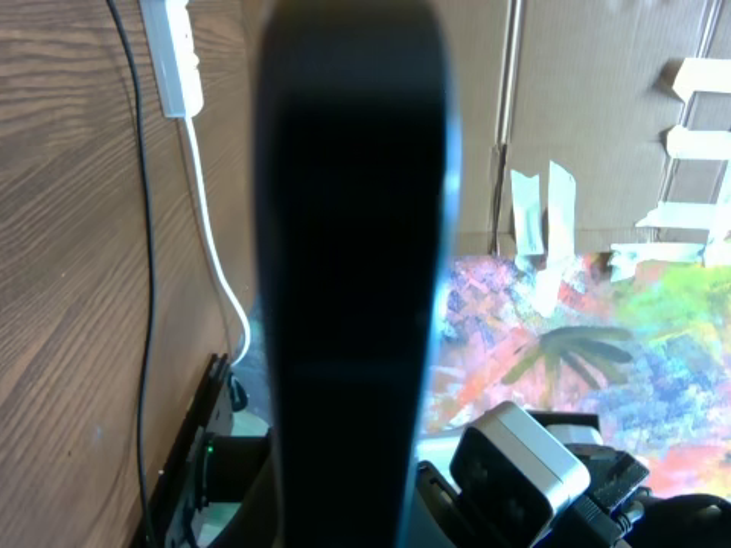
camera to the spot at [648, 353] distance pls 43.9 inches
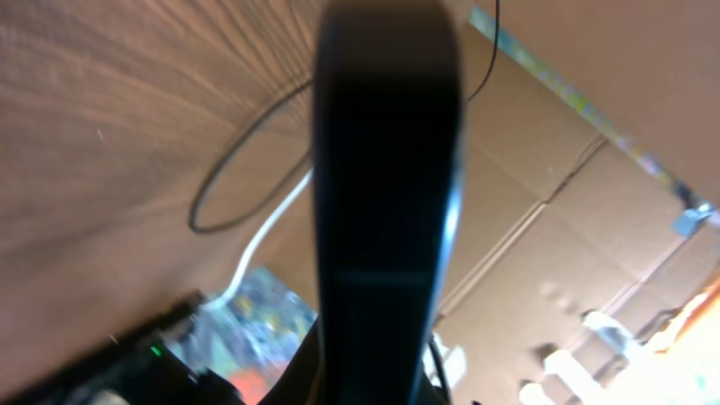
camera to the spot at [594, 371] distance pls 36.5 inches
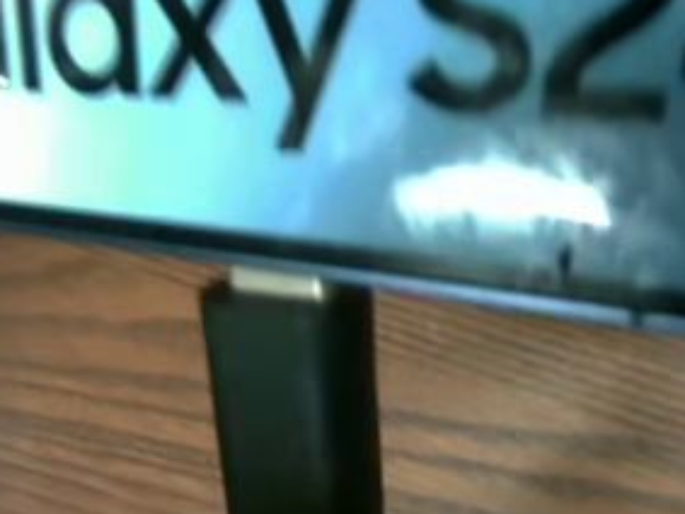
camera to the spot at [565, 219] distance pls 1.5 inches
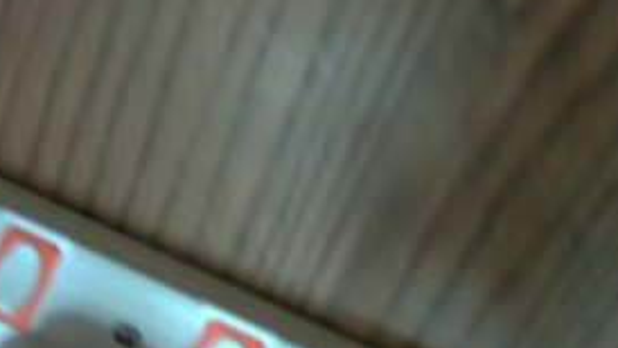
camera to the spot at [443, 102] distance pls 6.6 inches
